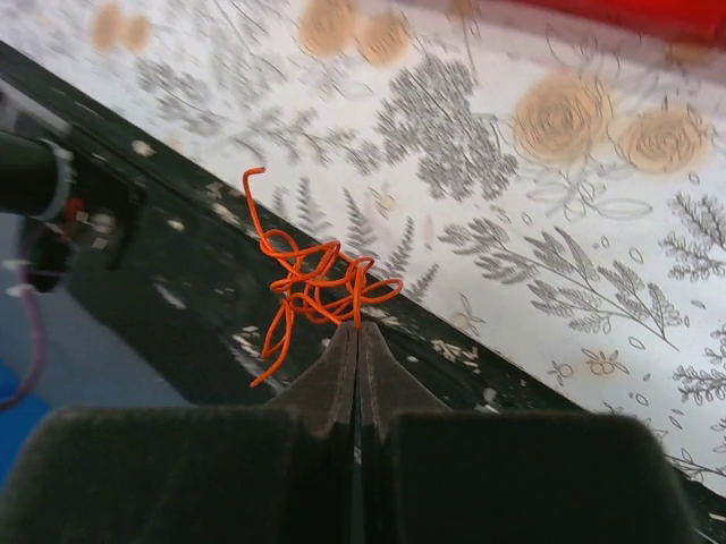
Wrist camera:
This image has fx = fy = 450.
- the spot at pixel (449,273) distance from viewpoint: 22.3 cm
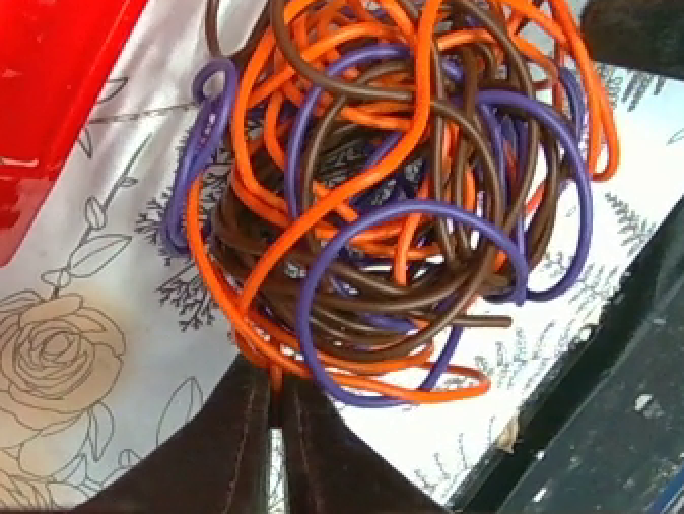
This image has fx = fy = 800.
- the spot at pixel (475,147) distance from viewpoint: 11.6 cm
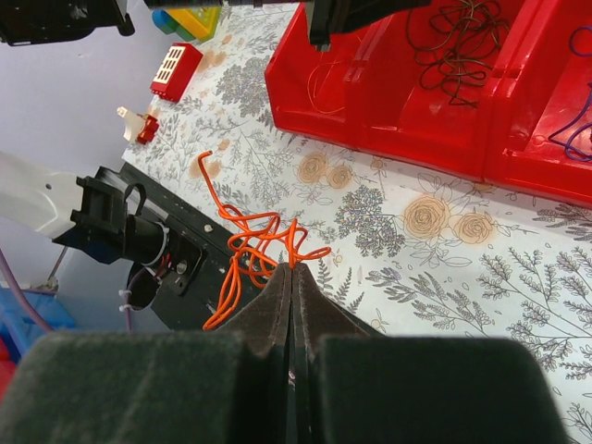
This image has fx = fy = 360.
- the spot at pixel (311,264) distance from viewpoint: 37.5 cm
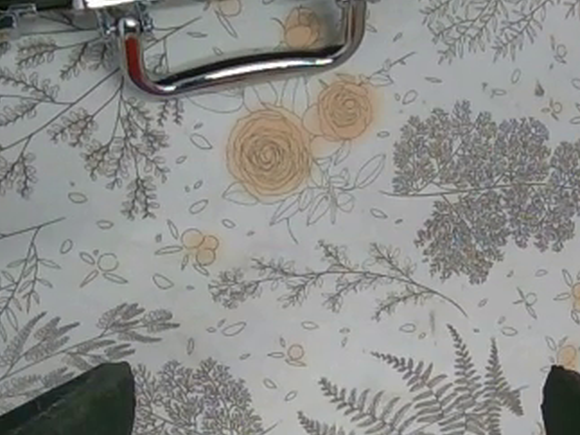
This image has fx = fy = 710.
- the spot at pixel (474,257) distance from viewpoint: 35.4 cm
